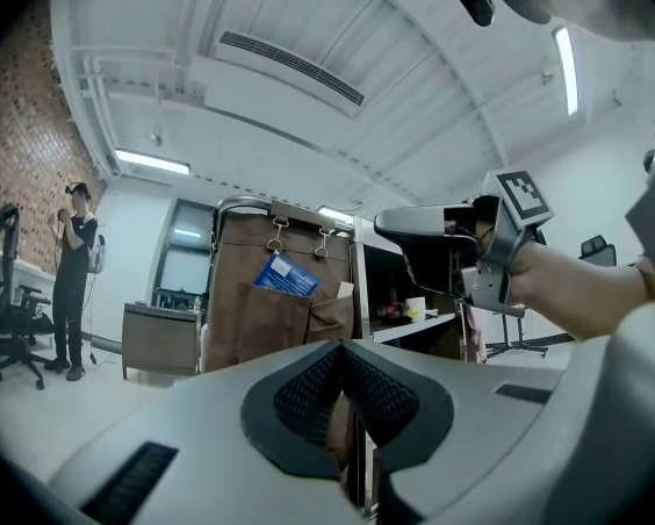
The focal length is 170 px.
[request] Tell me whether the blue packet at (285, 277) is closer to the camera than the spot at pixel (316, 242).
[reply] Yes.
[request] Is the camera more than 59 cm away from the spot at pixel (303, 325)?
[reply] No.
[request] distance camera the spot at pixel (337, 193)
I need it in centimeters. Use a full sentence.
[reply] The depth of the spot at pixel (337, 193) is 317.3 cm.
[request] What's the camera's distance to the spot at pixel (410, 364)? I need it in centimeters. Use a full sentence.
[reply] The spot at pixel (410, 364) sits 7.3 cm from the camera.
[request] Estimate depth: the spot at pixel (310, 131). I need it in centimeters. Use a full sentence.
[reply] The spot at pixel (310, 131) appears at a camera distance of 164.2 cm.
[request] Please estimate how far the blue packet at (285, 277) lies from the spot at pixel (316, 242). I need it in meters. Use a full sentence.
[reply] The direct distance between the blue packet at (285, 277) and the spot at pixel (316, 242) works out to 0.126 m.
